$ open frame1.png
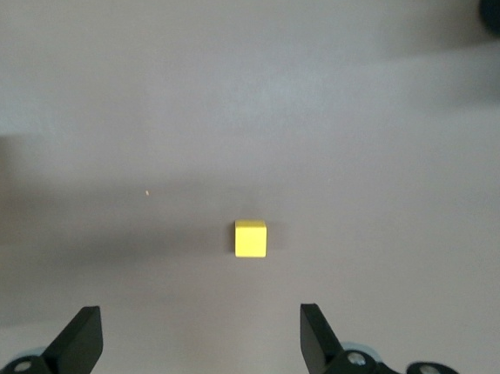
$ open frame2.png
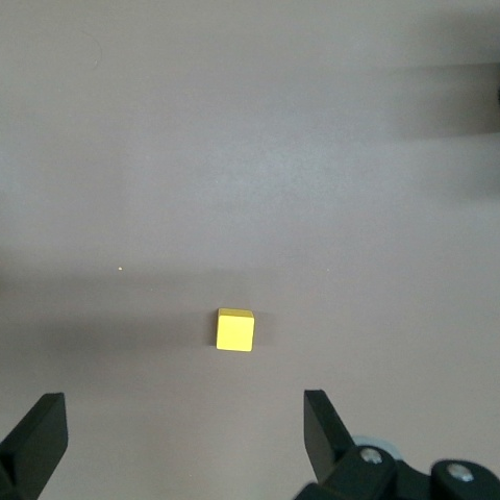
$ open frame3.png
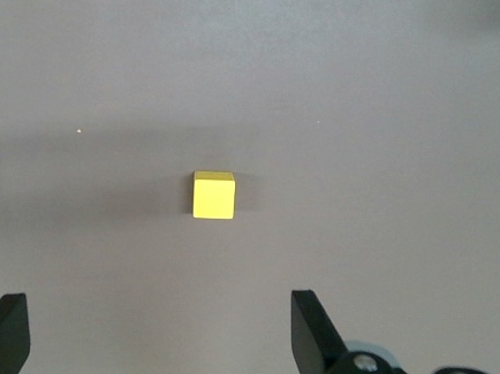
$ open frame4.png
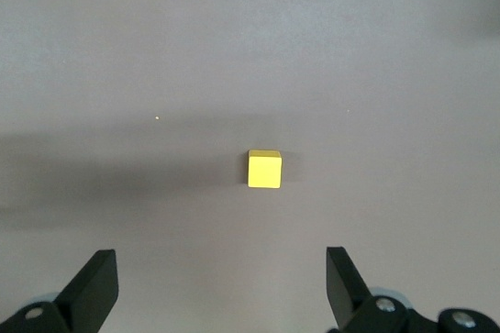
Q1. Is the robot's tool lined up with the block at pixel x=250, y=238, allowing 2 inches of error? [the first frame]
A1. No.

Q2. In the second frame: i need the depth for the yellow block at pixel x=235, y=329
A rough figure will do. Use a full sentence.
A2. Seen from the camera, the yellow block at pixel x=235, y=329 lies at a depth of 22 inches.

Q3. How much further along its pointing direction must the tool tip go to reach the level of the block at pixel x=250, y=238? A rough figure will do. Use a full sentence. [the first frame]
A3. Ignoring sideways offset, the block at pixel x=250, y=238 is ahead of the fingertips along the gripper's axis by 15 inches.

